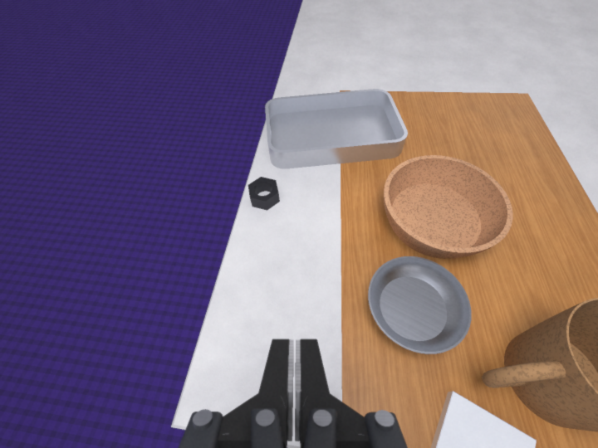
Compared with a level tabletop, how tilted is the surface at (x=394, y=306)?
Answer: ~0 deg
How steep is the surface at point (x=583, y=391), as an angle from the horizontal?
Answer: ~90 deg
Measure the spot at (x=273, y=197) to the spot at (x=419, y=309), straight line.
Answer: ~183 mm
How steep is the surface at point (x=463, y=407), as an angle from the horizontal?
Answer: ~0 deg
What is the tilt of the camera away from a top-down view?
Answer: ~33 deg
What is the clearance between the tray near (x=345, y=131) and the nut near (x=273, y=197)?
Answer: ~33 mm
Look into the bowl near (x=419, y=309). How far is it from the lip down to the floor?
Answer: ~17 mm
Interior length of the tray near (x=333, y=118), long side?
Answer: ~162 mm
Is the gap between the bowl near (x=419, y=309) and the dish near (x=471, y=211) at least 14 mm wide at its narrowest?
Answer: no
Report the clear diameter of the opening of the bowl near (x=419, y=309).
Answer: ~81 mm
